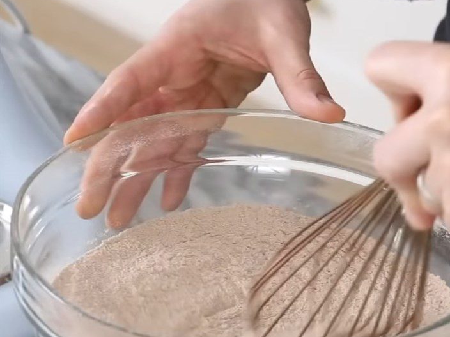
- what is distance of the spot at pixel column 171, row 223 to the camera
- Along the camera's viewing axis, the spot at pixel column 171, row 223 is 0.757 meters out.
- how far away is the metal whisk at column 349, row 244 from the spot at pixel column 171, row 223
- The direct distance between the spot at pixel column 171, row 223 and the metal whisk at column 349, row 244 works out to 0.095 meters.
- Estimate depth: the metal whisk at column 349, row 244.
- The distance between the camera and the metal whisk at column 349, row 244 comes out to 0.754 meters.
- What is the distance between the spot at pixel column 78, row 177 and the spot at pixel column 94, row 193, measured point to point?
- A straight line from the spot at pixel column 78, row 177 to the spot at pixel column 94, row 193 would be 0.018 meters long.
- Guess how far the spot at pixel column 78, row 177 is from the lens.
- The scene depth at the spot at pixel column 78, row 177 is 0.742 meters.
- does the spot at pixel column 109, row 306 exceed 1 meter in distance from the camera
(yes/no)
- No.
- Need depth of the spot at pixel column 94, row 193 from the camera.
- From the viewpoint of this photo, the spot at pixel column 94, row 193 is 0.757 meters away.
